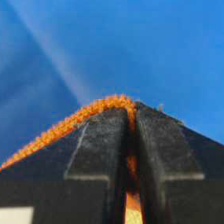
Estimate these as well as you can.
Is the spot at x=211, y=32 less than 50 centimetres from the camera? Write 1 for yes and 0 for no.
1
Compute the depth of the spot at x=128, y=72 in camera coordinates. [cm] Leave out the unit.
29.1
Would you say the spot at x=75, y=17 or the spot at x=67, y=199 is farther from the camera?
spot at x=75, y=17
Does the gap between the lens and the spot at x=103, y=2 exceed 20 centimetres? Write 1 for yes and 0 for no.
1
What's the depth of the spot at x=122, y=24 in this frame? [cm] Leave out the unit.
29.7
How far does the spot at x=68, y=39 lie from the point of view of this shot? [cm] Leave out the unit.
29.4
